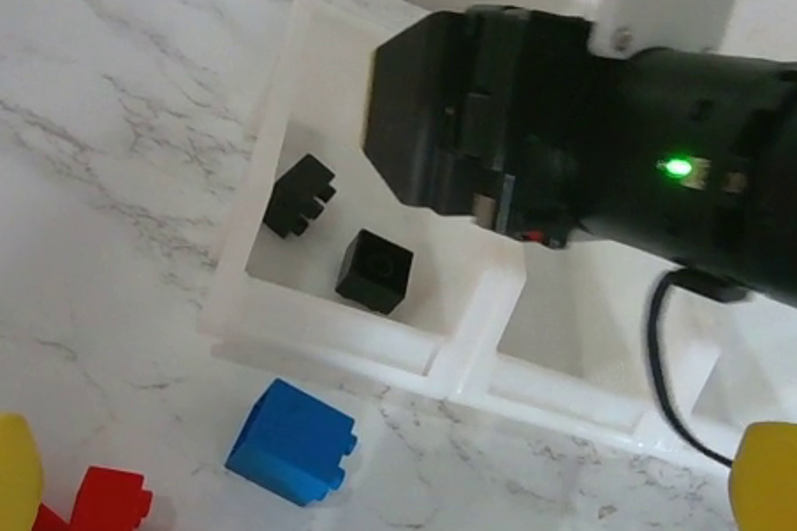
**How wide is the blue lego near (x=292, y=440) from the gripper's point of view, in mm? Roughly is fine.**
about 42 mm

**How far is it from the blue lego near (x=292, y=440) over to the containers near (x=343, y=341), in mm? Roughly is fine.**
about 49 mm

